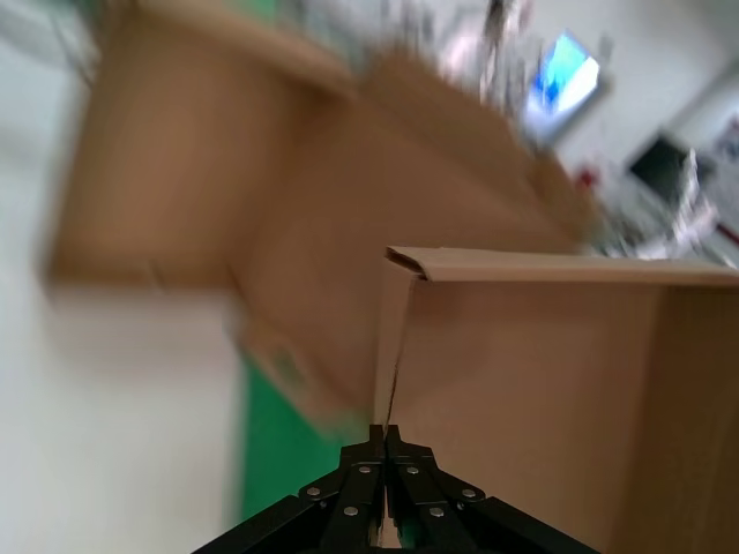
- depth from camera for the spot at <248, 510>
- 30.5 cm
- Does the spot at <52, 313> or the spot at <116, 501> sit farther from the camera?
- the spot at <52, 313>
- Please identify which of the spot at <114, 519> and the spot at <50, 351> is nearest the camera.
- the spot at <114, 519>
